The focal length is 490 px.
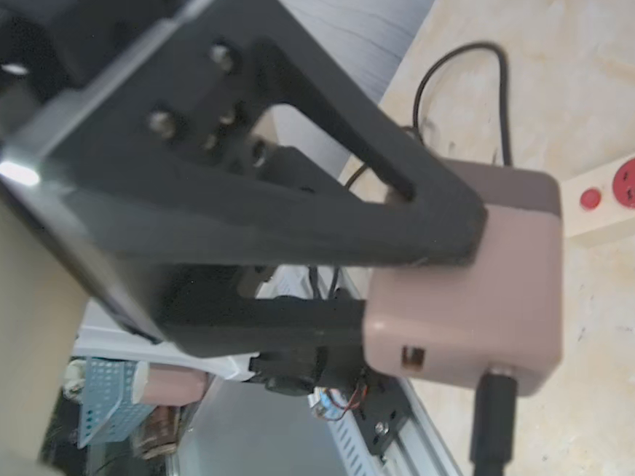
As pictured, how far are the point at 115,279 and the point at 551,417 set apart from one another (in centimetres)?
36.2

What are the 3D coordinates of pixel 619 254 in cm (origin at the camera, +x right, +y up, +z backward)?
(23.2, -1.2, -34.9)

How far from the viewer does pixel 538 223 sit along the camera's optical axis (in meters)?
0.09

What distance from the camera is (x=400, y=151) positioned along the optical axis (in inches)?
3.93

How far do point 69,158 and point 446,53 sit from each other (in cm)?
56.6

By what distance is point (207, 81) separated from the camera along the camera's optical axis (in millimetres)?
100

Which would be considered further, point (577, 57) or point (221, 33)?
point (577, 57)

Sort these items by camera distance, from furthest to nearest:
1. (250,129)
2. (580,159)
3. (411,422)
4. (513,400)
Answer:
1. (411,422)
2. (580,159)
3. (250,129)
4. (513,400)

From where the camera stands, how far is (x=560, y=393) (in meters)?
0.36

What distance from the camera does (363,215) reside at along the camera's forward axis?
0.295 ft

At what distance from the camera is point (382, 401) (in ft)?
1.69

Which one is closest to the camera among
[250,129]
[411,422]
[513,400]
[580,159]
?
[513,400]

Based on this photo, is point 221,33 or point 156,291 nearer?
point 221,33

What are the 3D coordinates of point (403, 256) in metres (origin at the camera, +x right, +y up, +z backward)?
(0.017, -0.003, -0.091)

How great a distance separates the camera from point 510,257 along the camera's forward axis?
0.09 m

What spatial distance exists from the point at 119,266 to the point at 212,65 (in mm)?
44

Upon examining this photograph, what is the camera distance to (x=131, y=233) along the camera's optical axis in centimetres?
9.5

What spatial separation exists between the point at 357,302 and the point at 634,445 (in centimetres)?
30.4

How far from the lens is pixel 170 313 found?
0.433ft

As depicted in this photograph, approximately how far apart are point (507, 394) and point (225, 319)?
0.07 meters

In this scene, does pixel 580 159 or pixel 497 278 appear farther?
pixel 580 159

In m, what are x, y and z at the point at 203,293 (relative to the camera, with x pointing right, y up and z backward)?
(-0.029, -0.014, -0.132)
